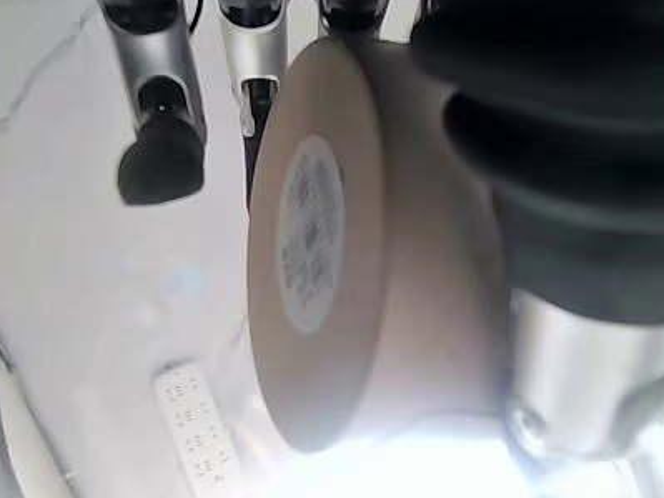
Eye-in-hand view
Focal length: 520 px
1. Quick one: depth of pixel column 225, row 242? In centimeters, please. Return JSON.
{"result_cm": 80.8}
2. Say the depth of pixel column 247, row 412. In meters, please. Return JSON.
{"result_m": 0.807}
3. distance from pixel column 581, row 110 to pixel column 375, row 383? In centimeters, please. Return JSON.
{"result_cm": 5.2}
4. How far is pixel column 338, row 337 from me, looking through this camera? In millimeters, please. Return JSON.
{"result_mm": 92}
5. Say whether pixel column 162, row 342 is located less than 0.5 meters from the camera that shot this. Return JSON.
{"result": false}
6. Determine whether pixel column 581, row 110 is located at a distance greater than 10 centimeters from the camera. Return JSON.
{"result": false}
